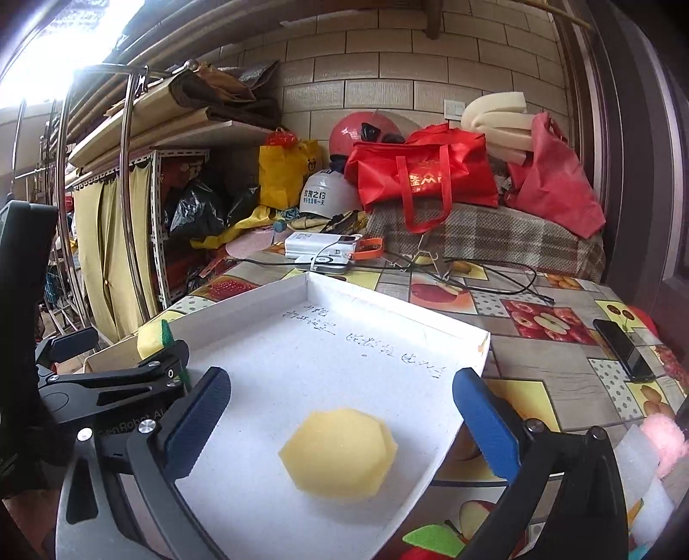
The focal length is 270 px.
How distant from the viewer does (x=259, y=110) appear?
0.805 m

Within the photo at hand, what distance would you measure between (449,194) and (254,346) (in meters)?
0.536

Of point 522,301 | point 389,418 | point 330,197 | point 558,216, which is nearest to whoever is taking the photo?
point 389,418

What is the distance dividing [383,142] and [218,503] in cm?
84.8

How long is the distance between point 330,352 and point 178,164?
39.40 inches

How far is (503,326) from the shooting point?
1.025 ft

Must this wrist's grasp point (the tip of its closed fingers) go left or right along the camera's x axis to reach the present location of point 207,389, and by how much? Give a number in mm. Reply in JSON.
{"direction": "left", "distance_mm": 53}

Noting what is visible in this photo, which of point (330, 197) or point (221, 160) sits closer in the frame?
point (330, 197)

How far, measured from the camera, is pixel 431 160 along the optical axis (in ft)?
1.942

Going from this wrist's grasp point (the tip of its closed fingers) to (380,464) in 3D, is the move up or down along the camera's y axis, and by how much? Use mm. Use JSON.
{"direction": "down", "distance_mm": 58}

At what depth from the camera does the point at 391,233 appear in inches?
27.20

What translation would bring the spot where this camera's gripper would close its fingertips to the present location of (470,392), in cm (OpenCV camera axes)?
(5.1, 0.4, -3.6)

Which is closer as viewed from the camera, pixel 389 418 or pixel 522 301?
pixel 389 418

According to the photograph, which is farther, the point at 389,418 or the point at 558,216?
the point at 558,216

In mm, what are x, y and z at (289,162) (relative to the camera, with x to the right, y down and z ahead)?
(-166, -413, 763)

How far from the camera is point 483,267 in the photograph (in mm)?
476

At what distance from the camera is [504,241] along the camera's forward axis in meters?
0.595

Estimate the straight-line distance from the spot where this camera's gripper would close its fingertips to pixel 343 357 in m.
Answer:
0.130

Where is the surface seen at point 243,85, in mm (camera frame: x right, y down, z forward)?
(-346, -732, 685)

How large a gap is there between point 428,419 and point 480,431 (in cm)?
11.7

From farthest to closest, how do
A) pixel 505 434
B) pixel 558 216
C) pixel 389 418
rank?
1. pixel 558 216
2. pixel 389 418
3. pixel 505 434

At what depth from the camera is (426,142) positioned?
1.957ft

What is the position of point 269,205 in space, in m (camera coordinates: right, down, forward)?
(-0.246, -0.296, 0.853)

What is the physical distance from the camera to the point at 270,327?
0.985 ft

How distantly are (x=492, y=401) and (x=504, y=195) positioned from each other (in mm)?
826

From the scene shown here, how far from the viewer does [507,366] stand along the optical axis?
239 millimetres

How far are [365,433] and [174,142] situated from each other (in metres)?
0.956
